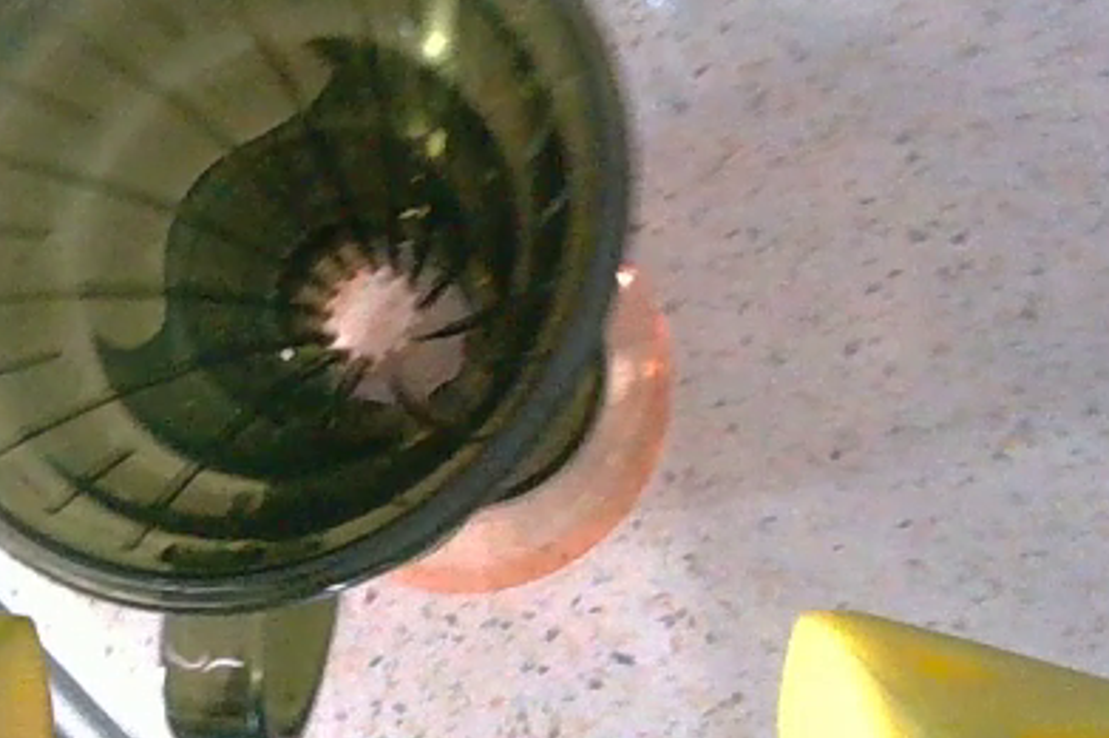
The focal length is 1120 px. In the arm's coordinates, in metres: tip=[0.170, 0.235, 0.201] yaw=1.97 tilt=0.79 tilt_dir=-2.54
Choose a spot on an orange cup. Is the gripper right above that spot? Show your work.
Orange cup: at (605, 500)
Going straight down, the gripper lands at: (566, 637)
Gap right in the image ≈ 0.012 m
Gap up in the image ≈ 0.031 m
Image right, in the arm's axes = (cos(yaw), sin(yaw)) = (cos(1.97), sin(1.97)) = (-0.389, 0.921)
Image up, in the arm's axes = (-sin(yaw), cos(yaw)) = (-0.921, -0.389)
Move = gap right · image right + gap up · image up = 0.012 · (-0.389, 0.921) + 0.031 · (-0.921, -0.389) = (-0.033, -0.001) m
New position = tip + move = (0.170, 0.235) + (-0.033, -0.001) = (0.137, 0.234) m
Distance to move = √((-0.033)² + (-0.001)²) = 0.033 m
Lined up (within 0.02 m)? 0.033 ≥ 0.02, so no
